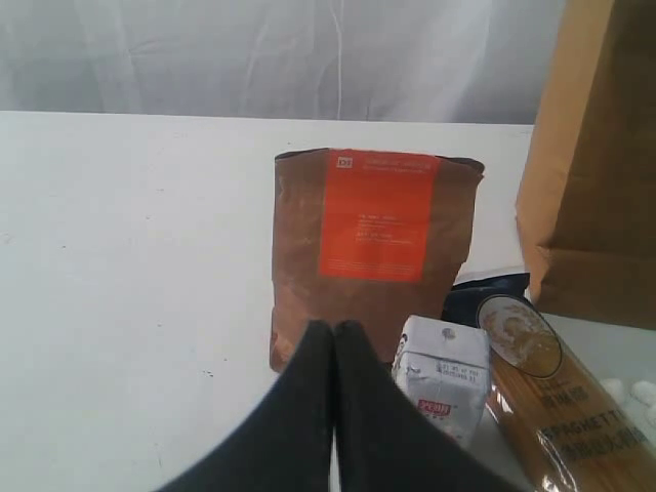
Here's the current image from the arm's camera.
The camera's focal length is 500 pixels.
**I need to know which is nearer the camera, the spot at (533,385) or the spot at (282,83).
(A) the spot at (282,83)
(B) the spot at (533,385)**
B

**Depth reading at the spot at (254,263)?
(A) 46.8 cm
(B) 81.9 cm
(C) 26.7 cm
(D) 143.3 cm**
A

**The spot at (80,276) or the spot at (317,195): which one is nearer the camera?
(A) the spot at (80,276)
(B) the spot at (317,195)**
B

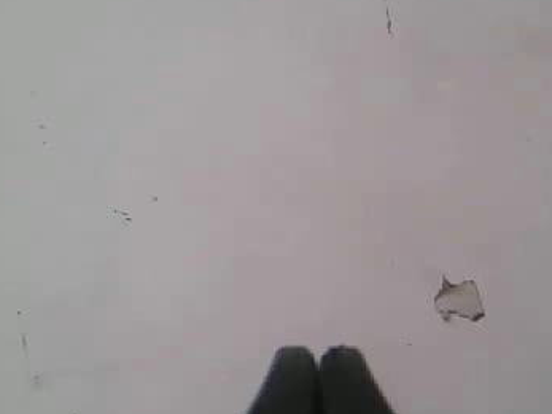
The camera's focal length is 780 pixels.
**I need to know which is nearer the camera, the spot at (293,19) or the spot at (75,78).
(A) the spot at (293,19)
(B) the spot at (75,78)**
B

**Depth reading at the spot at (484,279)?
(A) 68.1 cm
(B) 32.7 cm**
B

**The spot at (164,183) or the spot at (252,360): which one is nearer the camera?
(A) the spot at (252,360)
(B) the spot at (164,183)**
A

